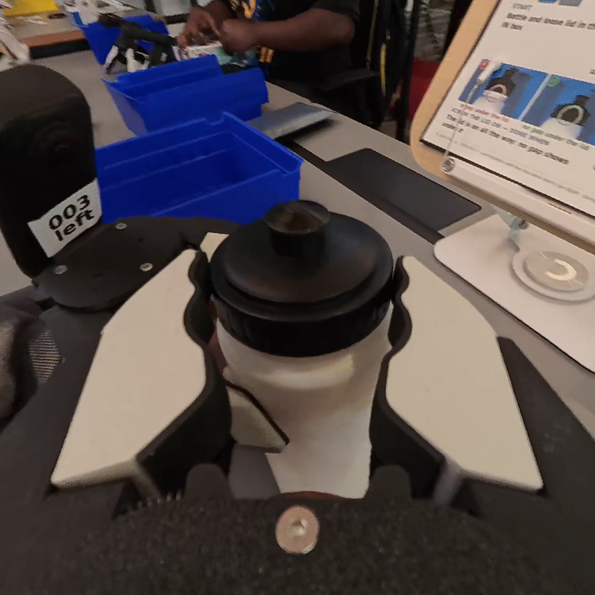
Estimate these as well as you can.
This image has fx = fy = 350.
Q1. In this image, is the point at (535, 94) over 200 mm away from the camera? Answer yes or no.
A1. yes

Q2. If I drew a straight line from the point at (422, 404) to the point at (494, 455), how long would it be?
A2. Close to 14 mm.

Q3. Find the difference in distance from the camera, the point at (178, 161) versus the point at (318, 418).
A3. Looks like 393 mm.

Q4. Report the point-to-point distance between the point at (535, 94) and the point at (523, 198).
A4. That's roughly 89 mm.

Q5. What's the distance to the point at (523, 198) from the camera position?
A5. Roughly 269 mm.

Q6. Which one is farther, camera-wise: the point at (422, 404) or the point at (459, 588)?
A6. Probably the point at (422, 404).

